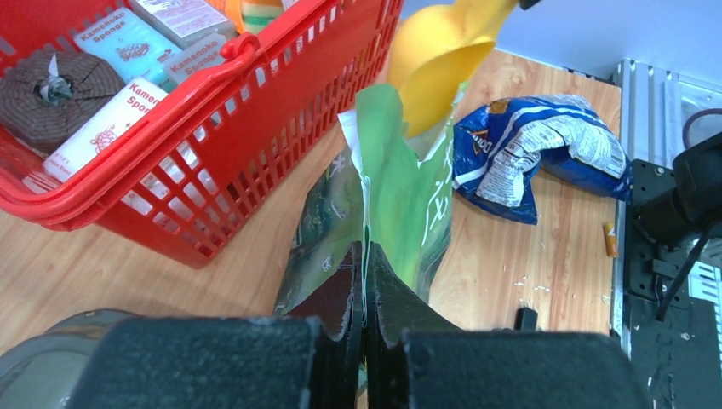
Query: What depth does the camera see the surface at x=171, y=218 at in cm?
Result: Roughly 28.4 cm.
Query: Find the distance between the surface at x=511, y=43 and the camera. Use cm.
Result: Roughly 65.8 cm from the viewpoint.
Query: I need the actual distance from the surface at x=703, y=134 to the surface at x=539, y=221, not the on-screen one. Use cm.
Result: 32.9 cm
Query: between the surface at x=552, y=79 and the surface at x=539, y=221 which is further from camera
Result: The surface at x=552, y=79.
